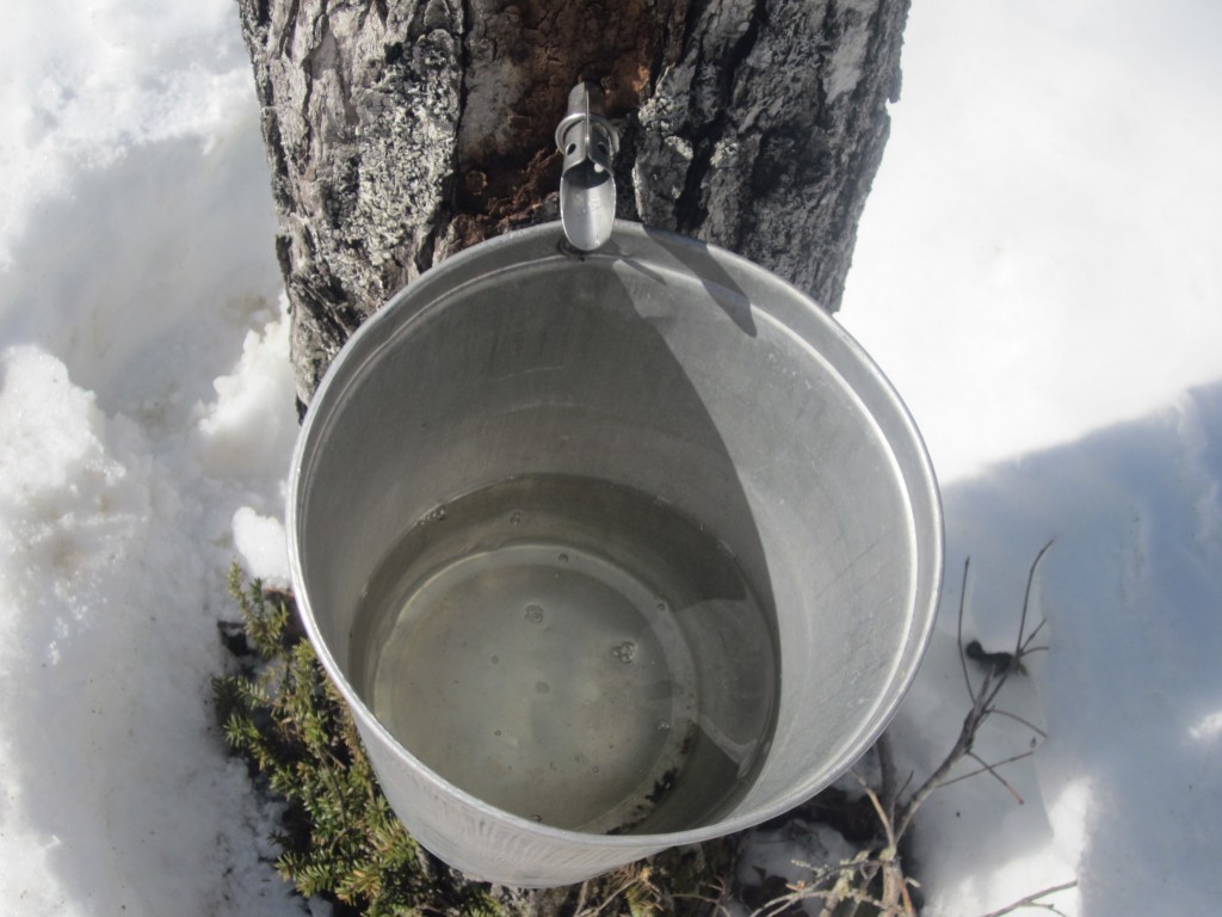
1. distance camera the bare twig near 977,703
762 mm.
